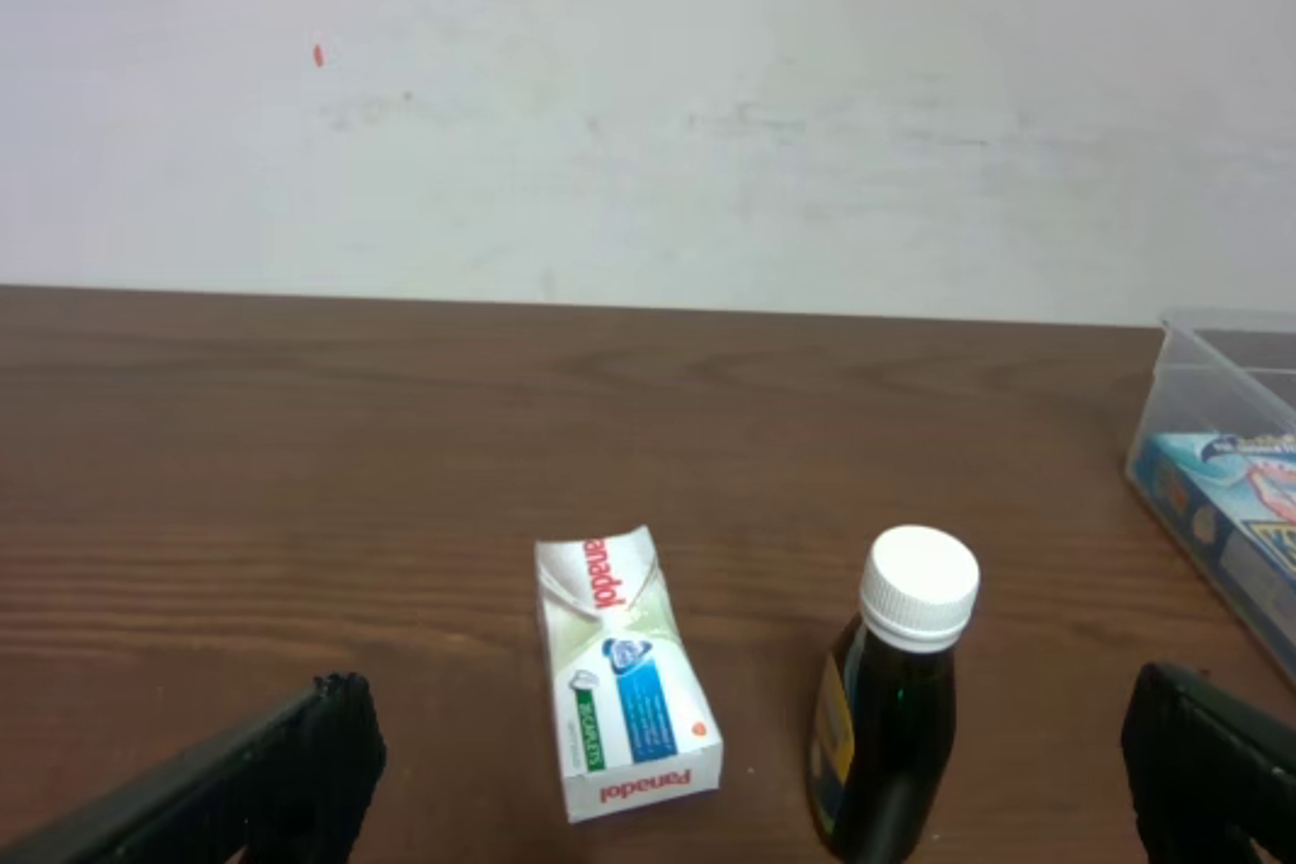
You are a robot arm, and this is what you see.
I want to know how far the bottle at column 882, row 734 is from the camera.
That's 0.220 m.
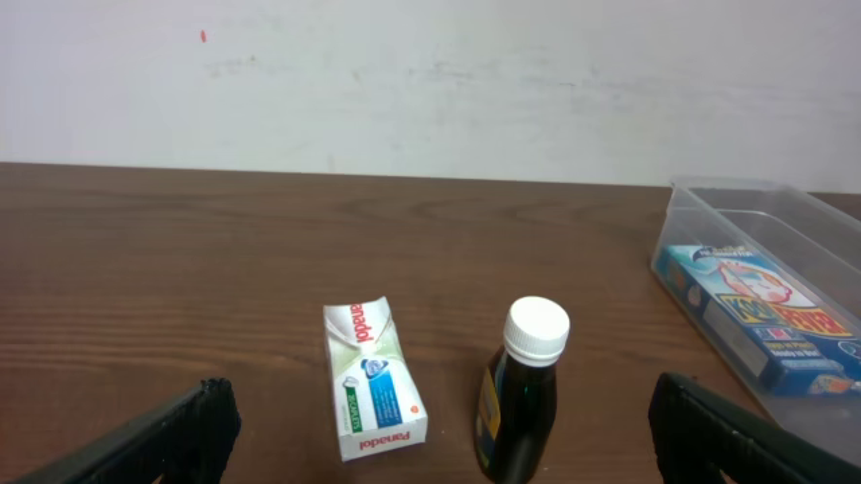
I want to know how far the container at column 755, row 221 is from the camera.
That's 0.434 m.
